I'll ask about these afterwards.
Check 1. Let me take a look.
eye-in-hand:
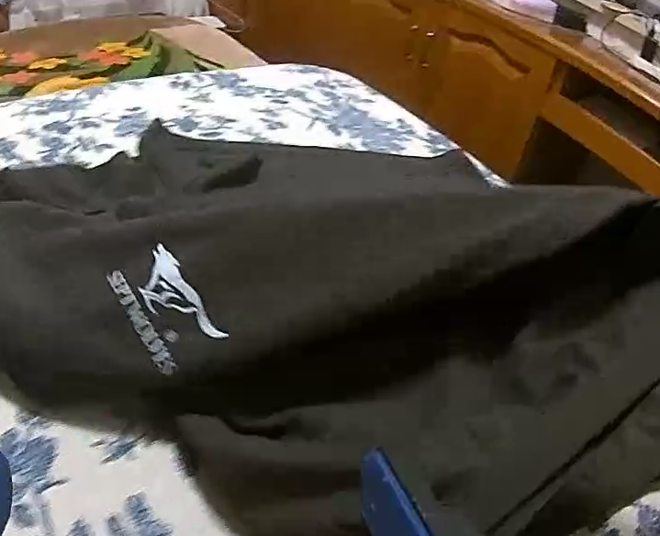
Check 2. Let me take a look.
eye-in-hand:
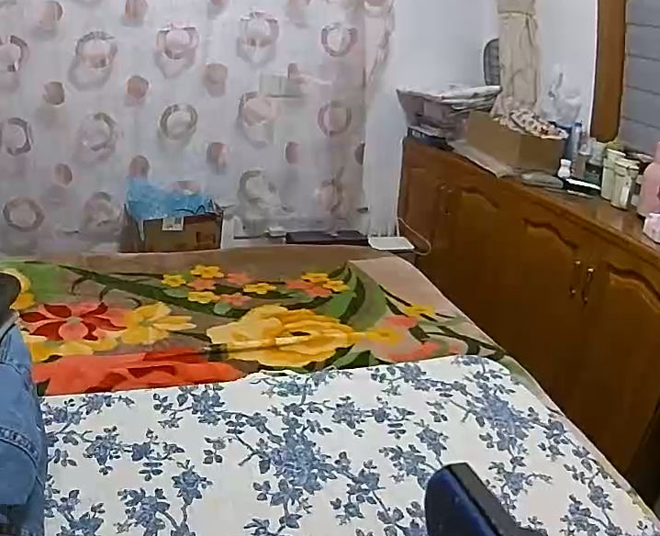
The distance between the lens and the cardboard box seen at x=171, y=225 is 1.9 metres.
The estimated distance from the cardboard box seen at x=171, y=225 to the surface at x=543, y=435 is 1.6 metres.
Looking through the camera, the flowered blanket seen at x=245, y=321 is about 1.2 metres away.
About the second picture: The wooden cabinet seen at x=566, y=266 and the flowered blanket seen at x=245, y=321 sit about 1.0 metres from each other.
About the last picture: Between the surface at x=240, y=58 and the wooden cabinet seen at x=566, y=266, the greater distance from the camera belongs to the surface at x=240, y=58.
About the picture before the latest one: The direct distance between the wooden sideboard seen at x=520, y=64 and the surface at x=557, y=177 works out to 0.4 metres.
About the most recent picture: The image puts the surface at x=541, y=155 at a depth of 1.8 metres.
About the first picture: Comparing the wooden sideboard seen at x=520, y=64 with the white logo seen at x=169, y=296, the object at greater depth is the wooden sideboard.
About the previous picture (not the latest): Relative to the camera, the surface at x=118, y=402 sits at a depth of 0.2 metres.
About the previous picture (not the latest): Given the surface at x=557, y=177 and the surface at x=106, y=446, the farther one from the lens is the surface at x=557, y=177.
